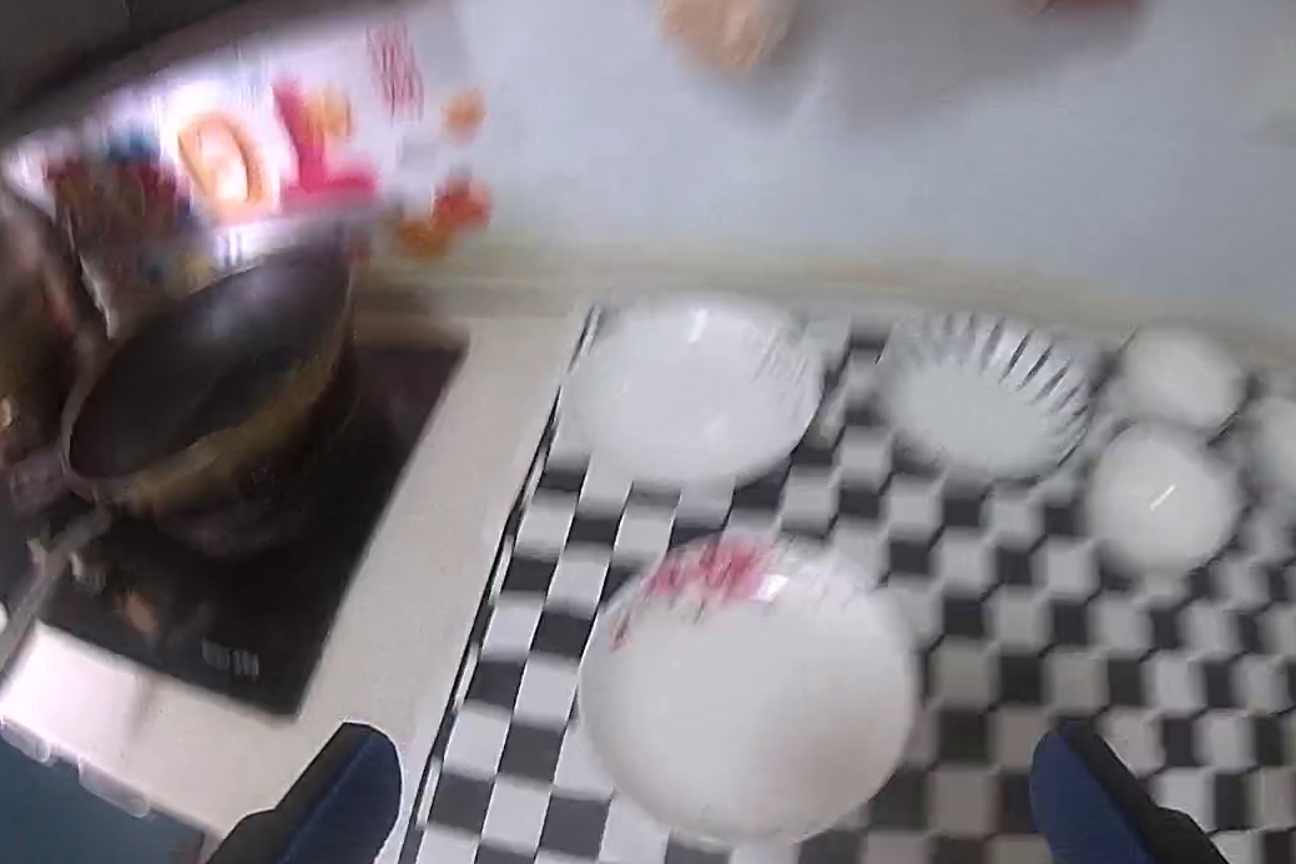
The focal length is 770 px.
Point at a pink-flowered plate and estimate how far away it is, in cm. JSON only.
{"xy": [752, 692], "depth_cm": 47.7}
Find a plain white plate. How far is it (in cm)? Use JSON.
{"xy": [695, 394], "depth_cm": 64.1}
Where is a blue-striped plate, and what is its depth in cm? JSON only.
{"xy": [988, 398], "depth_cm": 61.6}
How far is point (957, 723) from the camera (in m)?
0.459
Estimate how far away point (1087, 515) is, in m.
0.541
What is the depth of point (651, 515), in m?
0.568
